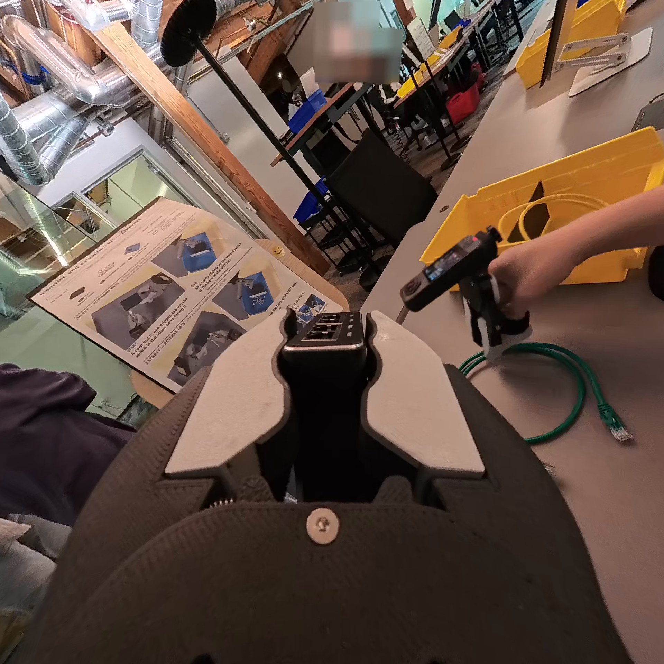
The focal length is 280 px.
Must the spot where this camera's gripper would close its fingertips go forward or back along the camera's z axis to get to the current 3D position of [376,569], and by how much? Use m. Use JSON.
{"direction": "back", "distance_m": 0.099}

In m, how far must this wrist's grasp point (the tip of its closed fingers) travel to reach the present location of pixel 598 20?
1.568

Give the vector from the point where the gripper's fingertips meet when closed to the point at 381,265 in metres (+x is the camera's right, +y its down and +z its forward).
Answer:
(0.430, -0.572, 2.287)

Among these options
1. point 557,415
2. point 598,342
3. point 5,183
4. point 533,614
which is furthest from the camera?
point 5,183

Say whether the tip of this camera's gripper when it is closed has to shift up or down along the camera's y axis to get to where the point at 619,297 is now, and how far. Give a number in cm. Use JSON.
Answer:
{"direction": "up", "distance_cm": 3.6}

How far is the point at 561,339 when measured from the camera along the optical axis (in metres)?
0.382

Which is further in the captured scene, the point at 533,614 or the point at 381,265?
the point at 381,265

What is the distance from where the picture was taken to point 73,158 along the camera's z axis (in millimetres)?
3000

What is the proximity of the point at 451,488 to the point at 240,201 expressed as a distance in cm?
530.5

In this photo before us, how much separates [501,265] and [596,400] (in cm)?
18.4

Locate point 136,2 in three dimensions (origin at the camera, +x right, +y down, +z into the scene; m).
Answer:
(-1.447, -2.439, 2.065)

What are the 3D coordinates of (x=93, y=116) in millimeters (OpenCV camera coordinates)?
(-2372, -2145, 2767)

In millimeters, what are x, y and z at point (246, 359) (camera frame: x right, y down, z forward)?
(-29, 9, 96)

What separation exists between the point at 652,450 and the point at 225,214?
15.138 ft

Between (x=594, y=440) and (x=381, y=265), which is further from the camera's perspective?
(x=381, y=265)

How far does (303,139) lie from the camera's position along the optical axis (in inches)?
89.60

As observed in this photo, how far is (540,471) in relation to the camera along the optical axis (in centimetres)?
6.2

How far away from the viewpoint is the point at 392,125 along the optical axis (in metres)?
4.244

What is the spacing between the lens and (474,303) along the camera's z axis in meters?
0.356

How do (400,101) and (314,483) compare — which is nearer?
(314,483)

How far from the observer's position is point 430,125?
13.519 ft

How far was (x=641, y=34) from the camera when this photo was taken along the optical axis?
0.834 m

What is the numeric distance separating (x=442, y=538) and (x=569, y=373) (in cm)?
40.9

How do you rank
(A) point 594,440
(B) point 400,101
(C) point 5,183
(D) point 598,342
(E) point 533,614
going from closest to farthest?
(E) point 533,614 < (A) point 594,440 < (D) point 598,342 < (C) point 5,183 < (B) point 400,101

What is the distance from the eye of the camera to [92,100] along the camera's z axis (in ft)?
7.653

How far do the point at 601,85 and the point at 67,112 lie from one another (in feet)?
12.420

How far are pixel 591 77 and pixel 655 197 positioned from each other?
1.006m
